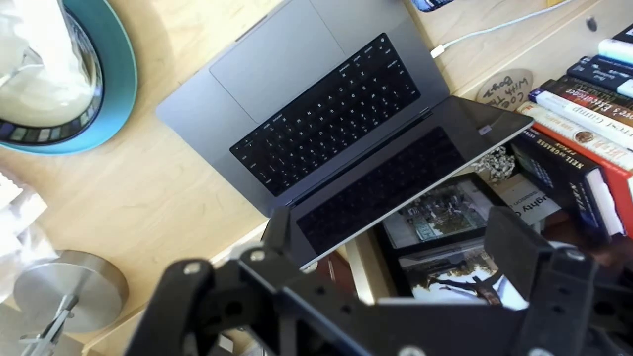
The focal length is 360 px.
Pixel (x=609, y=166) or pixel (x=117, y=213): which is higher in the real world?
pixel (x=609, y=166)
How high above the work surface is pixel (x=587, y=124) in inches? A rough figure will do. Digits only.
5
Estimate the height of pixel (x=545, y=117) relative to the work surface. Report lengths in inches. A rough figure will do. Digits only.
3
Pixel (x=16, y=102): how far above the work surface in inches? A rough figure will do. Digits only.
1
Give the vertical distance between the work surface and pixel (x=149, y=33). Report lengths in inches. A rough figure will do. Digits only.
0
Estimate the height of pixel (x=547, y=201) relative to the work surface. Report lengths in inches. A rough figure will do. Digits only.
4
